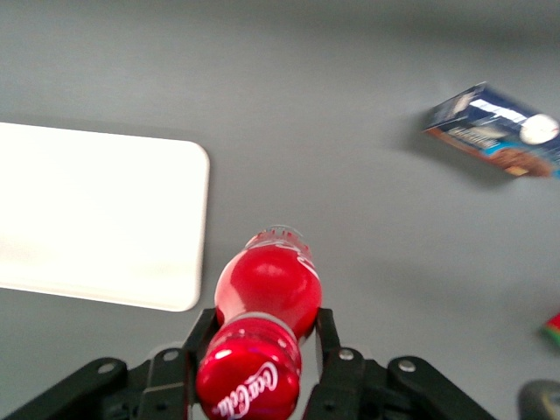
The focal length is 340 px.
[request] Which object lies further away from the lens, the bottle near (262,303) or pixel (250,379)?
[reply] the bottle near (262,303)
[request] What's the length of the vector from pixel (504,313) to the bottle near (262,303)? Round it.
[reply] 0.52 meters
[request] depth from camera for pixel (257,143)
Round it.
[reply] 0.51 meters
